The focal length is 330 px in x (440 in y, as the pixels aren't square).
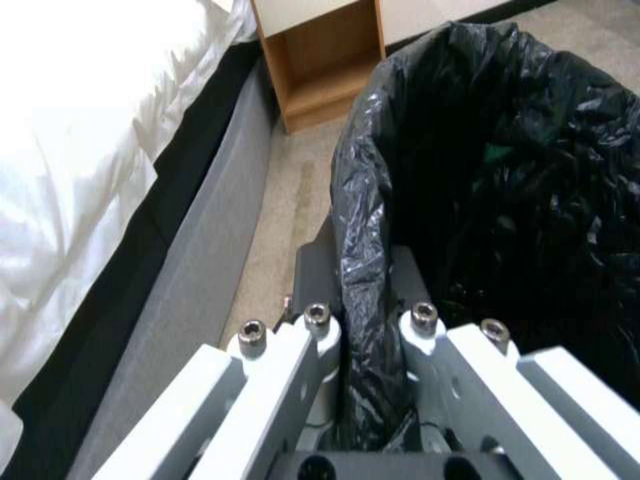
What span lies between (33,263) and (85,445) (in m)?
0.191

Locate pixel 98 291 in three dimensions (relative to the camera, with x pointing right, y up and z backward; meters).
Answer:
(-0.319, -0.056, -0.467)

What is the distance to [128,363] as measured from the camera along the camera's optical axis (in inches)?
19.32

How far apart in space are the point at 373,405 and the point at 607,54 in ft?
4.201

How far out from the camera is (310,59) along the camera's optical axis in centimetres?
138.6

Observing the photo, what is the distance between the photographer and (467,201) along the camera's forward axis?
0.628 ft

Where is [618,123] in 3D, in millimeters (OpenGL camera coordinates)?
(150, 44, -163)

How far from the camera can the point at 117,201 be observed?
461 millimetres

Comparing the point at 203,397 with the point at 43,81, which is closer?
the point at 203,397

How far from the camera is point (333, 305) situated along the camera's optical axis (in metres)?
0.099

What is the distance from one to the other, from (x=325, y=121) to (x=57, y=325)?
0.994 metres

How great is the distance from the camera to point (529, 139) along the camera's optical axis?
17.6 centimetres

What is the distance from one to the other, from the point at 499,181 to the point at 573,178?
36 millimetres

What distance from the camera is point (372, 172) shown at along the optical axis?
0.375 ft

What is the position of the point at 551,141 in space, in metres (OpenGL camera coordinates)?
(0.124, 0.039, -0.174)

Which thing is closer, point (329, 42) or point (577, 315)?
point (577, 315)

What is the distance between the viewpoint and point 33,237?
347mm

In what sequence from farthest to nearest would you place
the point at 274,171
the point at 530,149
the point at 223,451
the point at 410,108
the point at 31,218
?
the point at 274,171 → the point at 31,218 → the point at 530,149 → the point at 410,108 → the point at 223,451

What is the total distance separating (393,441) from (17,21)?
516mm

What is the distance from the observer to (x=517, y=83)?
6.63 inches

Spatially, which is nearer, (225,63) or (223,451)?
(223,451)

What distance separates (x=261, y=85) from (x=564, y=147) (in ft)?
3.789

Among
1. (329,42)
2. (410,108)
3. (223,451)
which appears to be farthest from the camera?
(329,42)
